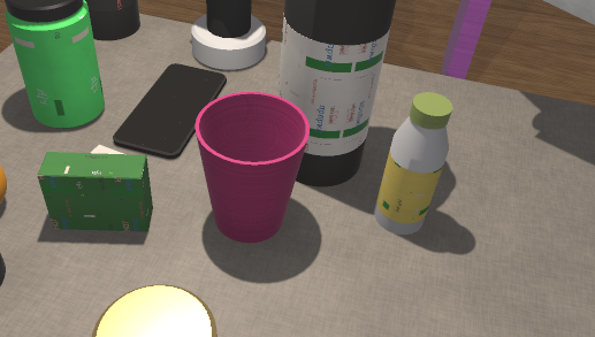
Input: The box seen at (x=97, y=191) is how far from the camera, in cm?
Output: 46.0 cm
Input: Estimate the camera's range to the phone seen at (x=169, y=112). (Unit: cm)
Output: 60.5 cm
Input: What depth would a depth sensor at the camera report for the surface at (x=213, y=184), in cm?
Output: 45.4 cm
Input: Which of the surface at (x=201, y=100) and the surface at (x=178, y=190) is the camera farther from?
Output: The surface at (x=201, y=100)
